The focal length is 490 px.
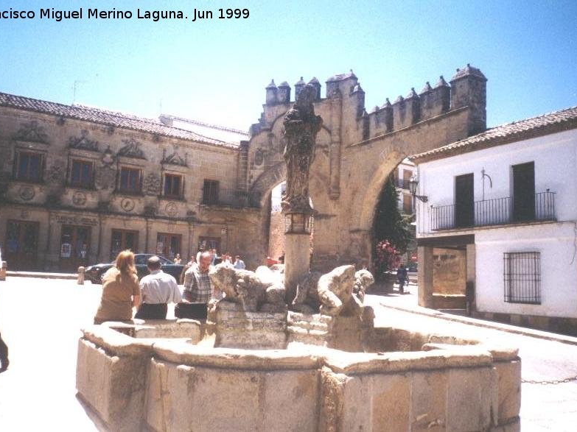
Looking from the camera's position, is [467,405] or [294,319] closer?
[467,405]

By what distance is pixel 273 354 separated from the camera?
3050 millimetres

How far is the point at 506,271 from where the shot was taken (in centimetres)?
1477

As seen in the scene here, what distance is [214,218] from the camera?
25001 millimetres

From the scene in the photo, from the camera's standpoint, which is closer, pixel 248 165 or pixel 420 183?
pixel 420 183

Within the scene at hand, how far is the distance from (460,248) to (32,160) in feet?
59.7

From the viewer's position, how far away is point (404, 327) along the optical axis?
5.19 m

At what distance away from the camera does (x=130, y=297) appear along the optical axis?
17.6 ft

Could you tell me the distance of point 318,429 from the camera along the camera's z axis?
3036 mm

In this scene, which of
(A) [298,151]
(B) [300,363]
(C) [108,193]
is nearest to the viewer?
(B) [300,363]

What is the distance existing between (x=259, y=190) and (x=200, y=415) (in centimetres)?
2303

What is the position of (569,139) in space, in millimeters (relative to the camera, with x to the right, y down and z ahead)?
(7665, -2093, 13398)

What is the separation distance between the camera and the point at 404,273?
77.4 ft

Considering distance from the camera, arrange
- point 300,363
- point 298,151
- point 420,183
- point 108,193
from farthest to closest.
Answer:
1. point 108,193
2. point 420,183
3. point 298,151
4. point 300,363

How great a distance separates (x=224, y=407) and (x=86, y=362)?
167 cm

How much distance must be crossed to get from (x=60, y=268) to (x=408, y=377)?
21.1 m

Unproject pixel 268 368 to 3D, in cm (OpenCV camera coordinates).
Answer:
(-12, 93, 300)

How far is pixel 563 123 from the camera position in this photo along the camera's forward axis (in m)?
13.3

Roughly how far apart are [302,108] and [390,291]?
1896 cm

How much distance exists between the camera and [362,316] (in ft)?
17.2

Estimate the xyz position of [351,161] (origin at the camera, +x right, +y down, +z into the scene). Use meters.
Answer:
(3.11, -2.71, 24.44)

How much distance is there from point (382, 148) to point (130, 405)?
20.6m

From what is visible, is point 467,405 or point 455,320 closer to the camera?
point 467,405
